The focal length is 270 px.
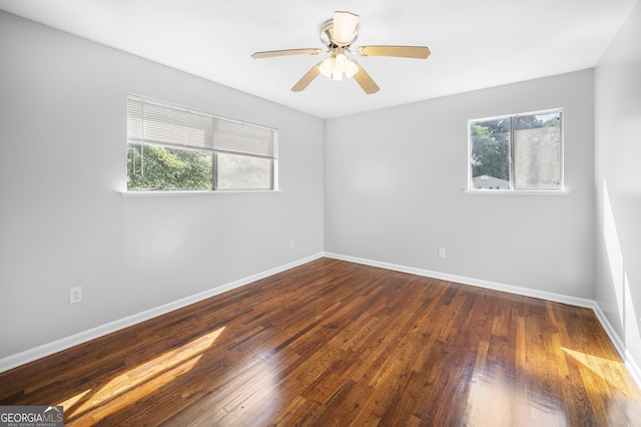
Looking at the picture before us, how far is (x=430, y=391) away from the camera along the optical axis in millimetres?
1699

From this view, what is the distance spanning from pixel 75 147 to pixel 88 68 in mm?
677

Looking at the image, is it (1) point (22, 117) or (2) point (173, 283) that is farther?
(2) point (173, 283)

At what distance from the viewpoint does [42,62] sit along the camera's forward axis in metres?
2.06

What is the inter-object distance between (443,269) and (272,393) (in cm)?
295

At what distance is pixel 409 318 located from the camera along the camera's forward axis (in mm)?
2689

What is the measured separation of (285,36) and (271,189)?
2171 millimetres

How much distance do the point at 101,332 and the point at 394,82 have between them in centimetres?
384

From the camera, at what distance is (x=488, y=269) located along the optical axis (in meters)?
3.48

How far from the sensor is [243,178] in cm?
369

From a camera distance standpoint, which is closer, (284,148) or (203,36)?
(203,36)

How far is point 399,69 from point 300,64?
102cm

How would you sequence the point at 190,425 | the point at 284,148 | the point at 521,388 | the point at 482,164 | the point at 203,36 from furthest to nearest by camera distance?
1. the point at 284,148
2. the point at 482,164
3. the point at 203,36
4. the point at 521,388
5. the point at 190,425

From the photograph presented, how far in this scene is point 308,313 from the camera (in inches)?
110

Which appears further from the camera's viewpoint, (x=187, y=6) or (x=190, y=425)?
(x=187, y=6)

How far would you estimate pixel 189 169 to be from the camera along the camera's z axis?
3.07 m

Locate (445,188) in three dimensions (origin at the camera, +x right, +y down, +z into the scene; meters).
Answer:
(1.71, -0.34, 3.76)

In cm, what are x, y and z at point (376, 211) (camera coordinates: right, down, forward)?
(90, -2, 445)

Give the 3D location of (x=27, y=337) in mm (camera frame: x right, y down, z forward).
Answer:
(-2161, 912, 2027)

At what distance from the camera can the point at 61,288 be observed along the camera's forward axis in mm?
2182

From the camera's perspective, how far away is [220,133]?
10.9ft

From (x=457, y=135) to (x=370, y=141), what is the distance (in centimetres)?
130

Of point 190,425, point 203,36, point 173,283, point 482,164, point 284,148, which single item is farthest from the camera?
point 284,148
